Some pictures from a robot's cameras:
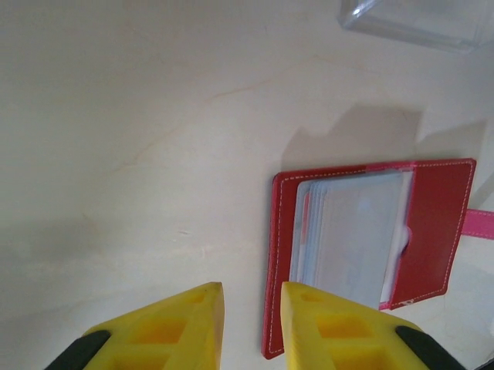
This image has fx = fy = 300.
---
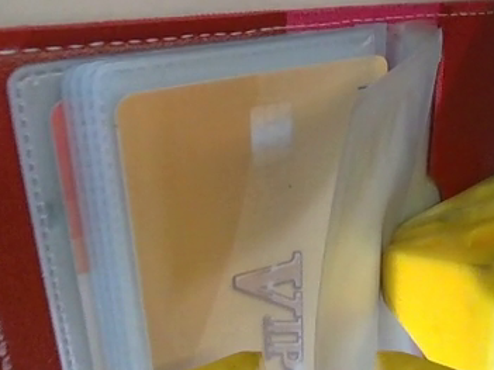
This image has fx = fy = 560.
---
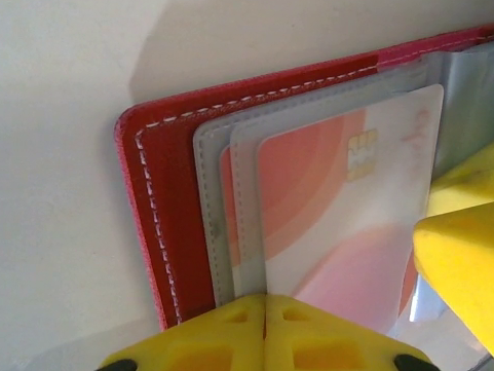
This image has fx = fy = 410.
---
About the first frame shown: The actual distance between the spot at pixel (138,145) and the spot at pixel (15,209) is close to 4 centimeters.
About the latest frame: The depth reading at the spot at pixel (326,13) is 8 centimeters.
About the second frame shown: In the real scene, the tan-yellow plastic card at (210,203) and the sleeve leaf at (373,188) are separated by 4 centimeters, point to point.
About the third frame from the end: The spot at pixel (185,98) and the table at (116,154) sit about 3 centimeters from each other.
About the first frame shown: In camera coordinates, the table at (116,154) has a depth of 11 centimeters.
